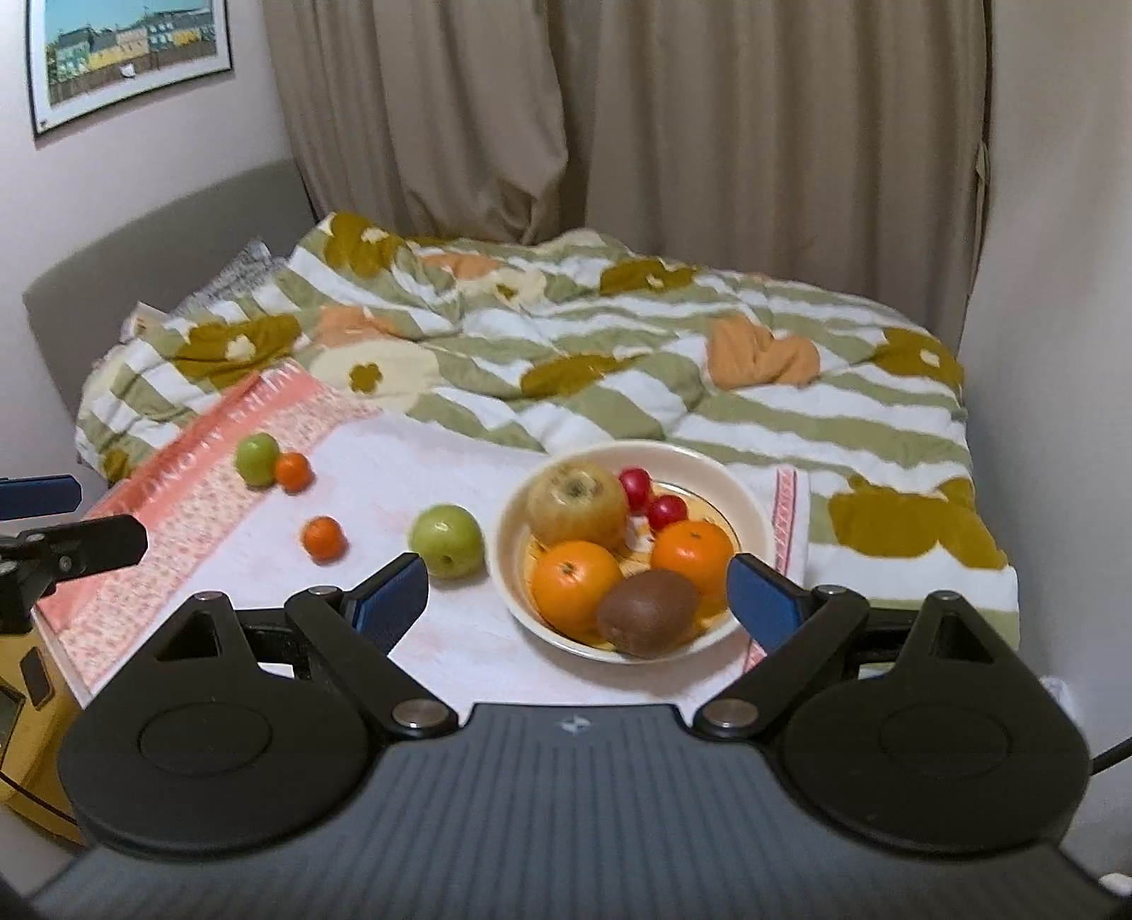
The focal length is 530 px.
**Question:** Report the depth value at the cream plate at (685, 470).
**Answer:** 422 mm.

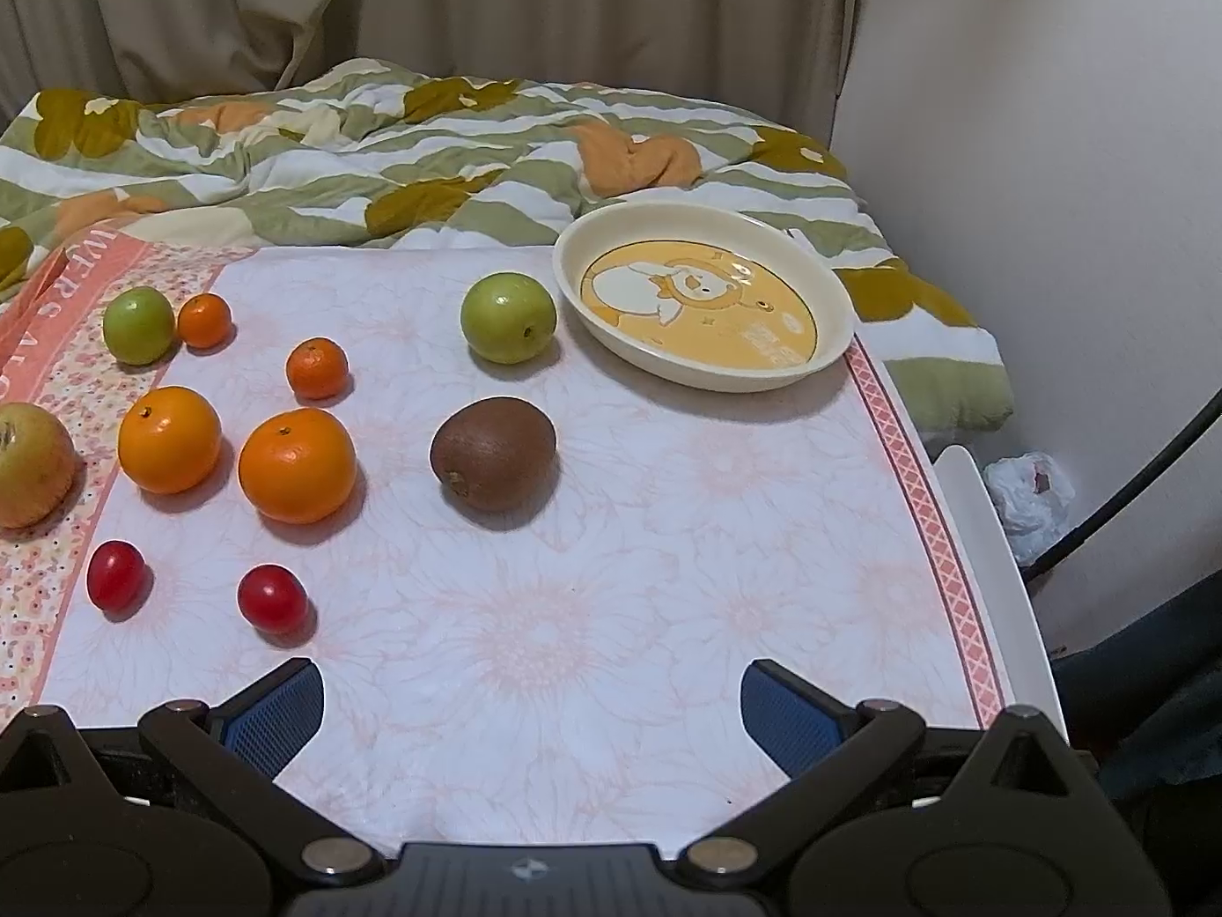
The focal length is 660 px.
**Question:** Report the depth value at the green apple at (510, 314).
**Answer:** 350 mm.

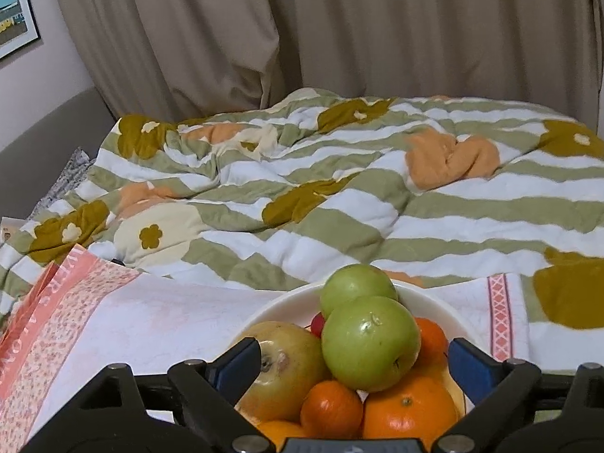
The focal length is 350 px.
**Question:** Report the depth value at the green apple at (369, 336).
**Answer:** 179 mm.

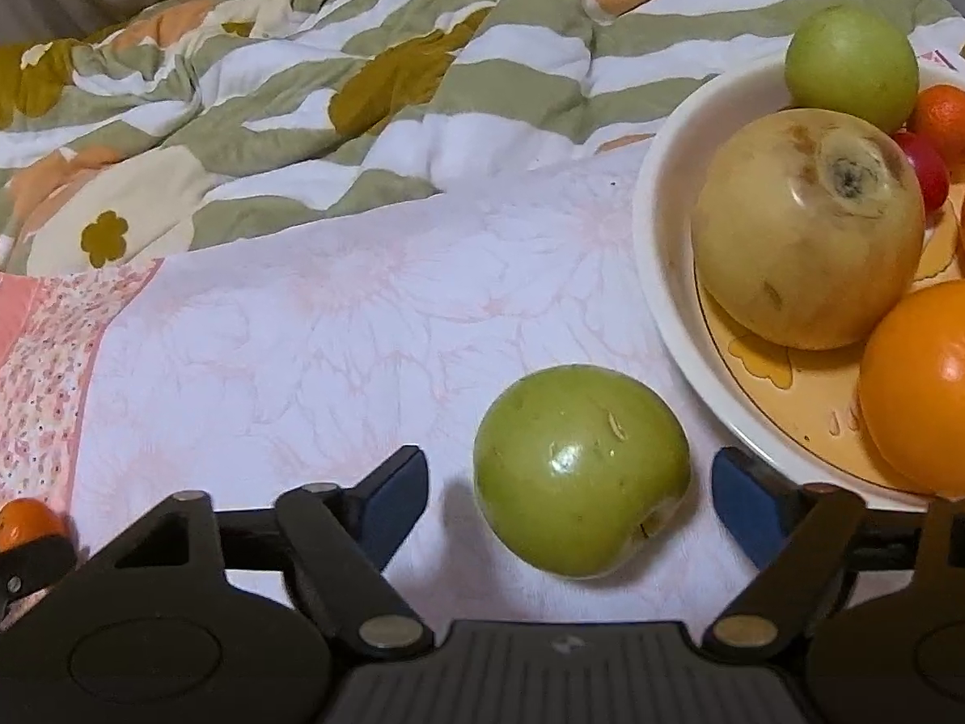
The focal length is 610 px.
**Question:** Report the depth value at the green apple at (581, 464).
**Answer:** 132 mm.

